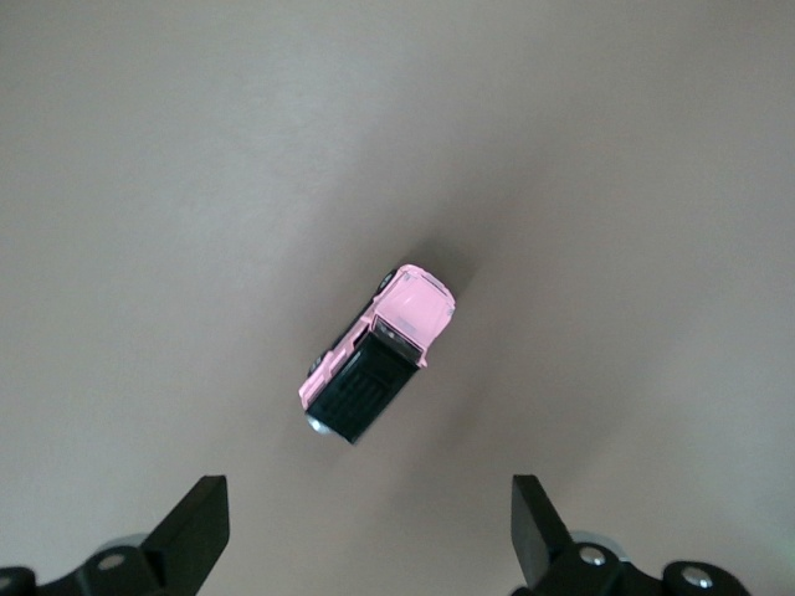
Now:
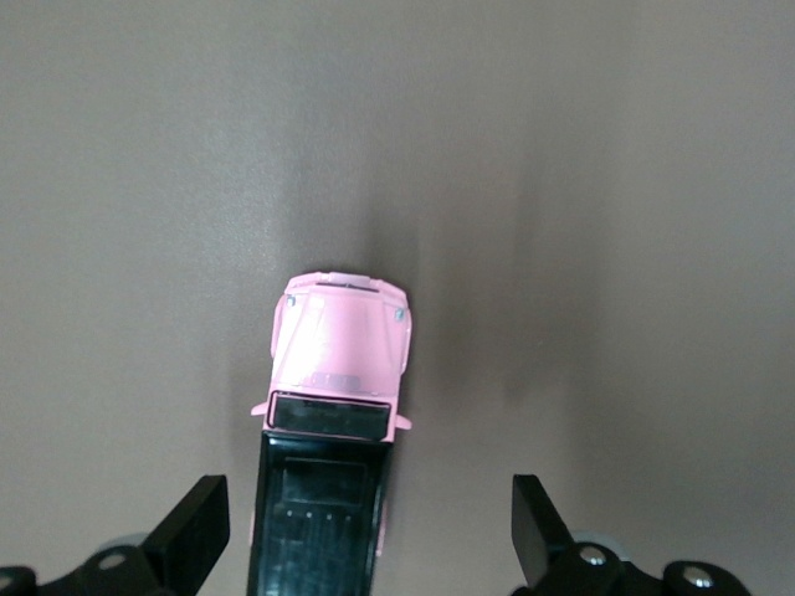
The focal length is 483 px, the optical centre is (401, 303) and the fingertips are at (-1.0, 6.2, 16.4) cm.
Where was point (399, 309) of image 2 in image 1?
[450, 308]
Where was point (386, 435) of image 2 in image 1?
[418, 363]
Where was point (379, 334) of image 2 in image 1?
[435, 314]
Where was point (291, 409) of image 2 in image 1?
[380, 327]
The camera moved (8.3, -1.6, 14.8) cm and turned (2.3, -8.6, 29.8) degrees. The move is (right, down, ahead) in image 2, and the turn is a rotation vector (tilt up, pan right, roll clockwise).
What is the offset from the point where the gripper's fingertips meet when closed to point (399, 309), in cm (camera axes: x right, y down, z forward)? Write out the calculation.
Match in image 1: (450, 308)
Lens distortion: small
With the camera's turn undone = (450, 308) rotated by (-2.3, 8.6, -29.8) degrees = (523, 282)
Disparity in x = 523 - 399 = 124 px
Pixels from centre = 523 - 401 = 122 px
Depth = (focal length × move right - pixels from centre × move ahead) / disparity = (483 × 8.3 - 122 × 14.8) / 124 = (4008.9 - 1805.6) / 124 = 2203.3 / 124 = 17.8 cm
Right of the camera = (x - centre x) × depth / focal length = (399 - 401) × 17.8 / 483 = -0.1 cm
Down from the camera = (y - centre y) × depth / focal length = (309 - 303) × 17.8 / 483 = 0.2 cm
Offset = (right, down, depth) - fingertips = (-0.1, 0.2, 17.8) - (-1.0, 6.2, 16.4) = (0.9, -6.0, 1.4) cm
Would closing now pinch that exact spot? no
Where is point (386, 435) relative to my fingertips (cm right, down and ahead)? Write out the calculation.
Match in image 1: (418, 363)
Lens distortion: small
With the camera's turn undone = (418, 363) rotated by (-2.3, 8.6, -29.8) degrees = (522, 348)
Disparity in x = 522 - 386 = 136 px
Pixels from centre = 522 - 401 = 121 px
Depth = (focal length × move right - pixels from centre × move ahead) / disparity = (483 × 8.3 - 121 × 14.8) / 136 = (4008.9 - 1790.8) / 136 = 2218.1 / 136 = 16.3 cm
Right of the camera = (x - centre x) × depth / focal length = (386 - 401) × 16.3 / 483 = -0.5 cm
Down from the camera = (y - centre y) × depth / focal length = (435 - 303) × 16.3 / 483 = 4.5 cm
Offset = (right, down, depth) - fingertips = (-0.5, 4.5, 16.3) - (-1.0, 6.2, 16.4) = (0.5, -1.7, -0.1) cm
Would closing now pinch that exact spot? maybe
